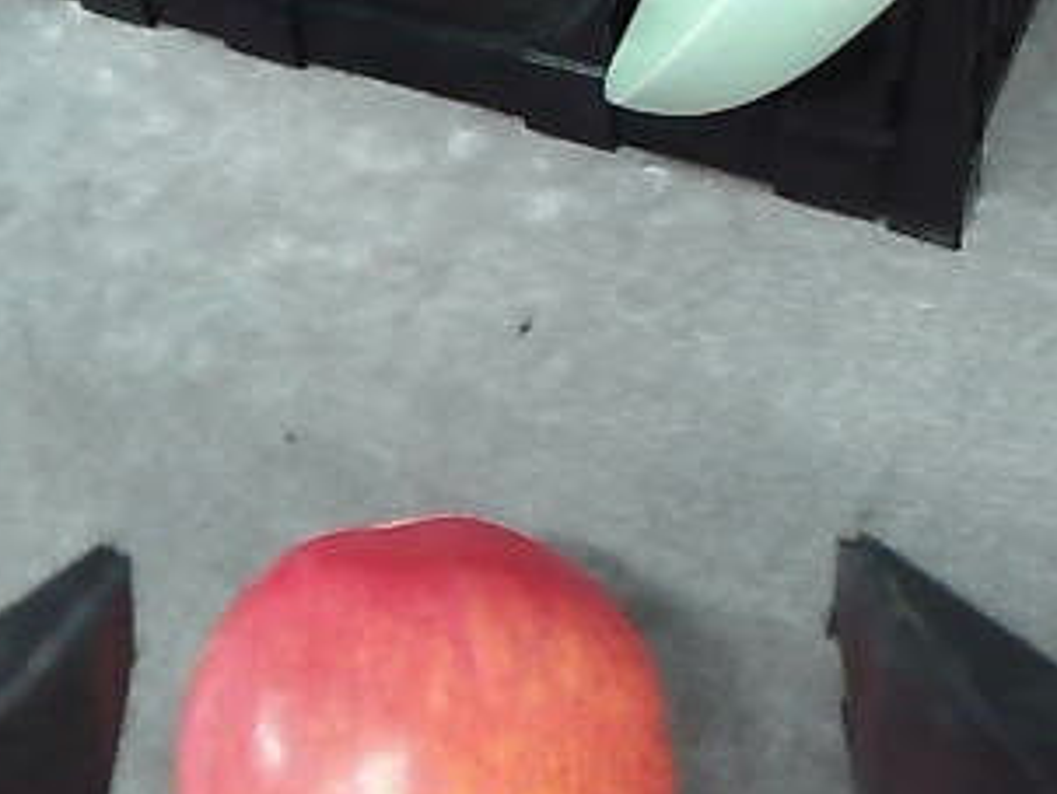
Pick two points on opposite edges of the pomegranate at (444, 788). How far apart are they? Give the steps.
Real size: about 7.5 cm
Opposite edges: (176, 788), (673, 788)
Apparent size = 673 - 176 = 497 px
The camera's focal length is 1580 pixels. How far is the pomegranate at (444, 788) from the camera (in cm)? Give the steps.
Distance = focal length * real size / apparent size = 1580 * 7.5 / 497 = 23.8 cm
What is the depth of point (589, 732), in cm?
22.9
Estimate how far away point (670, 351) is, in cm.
33.4
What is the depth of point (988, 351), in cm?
32.0
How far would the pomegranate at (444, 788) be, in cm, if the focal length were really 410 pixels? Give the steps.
Distance = focal length * real size / apparent size = 410 * 7.5 / 497 = 6.2 cm
